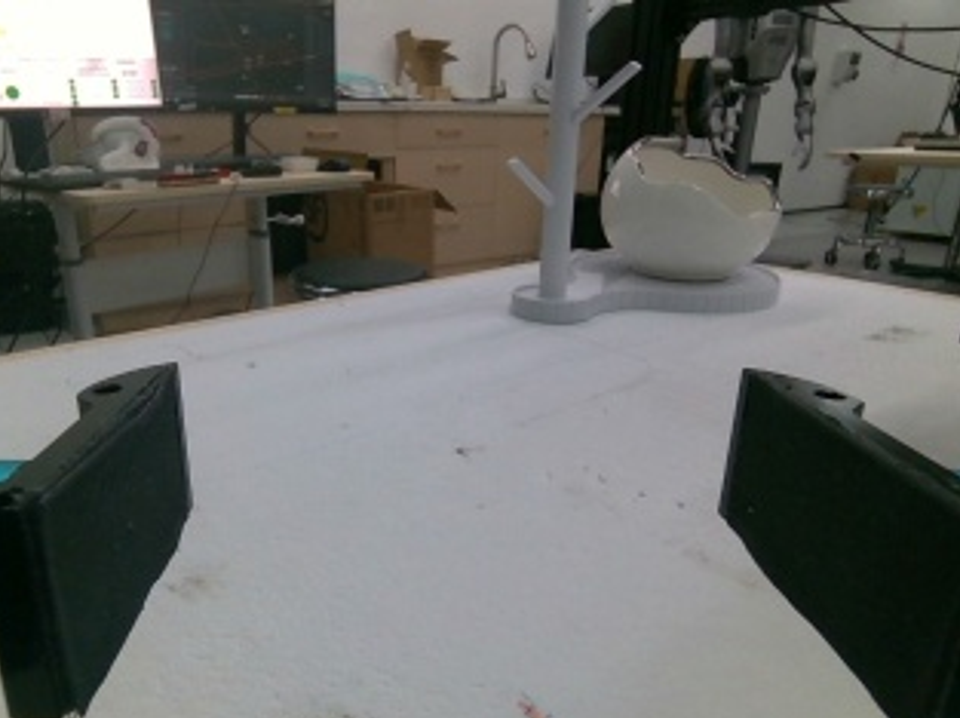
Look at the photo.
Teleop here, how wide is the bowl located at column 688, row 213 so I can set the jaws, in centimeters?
12.9 cm.
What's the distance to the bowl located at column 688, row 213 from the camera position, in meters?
0.499 m.
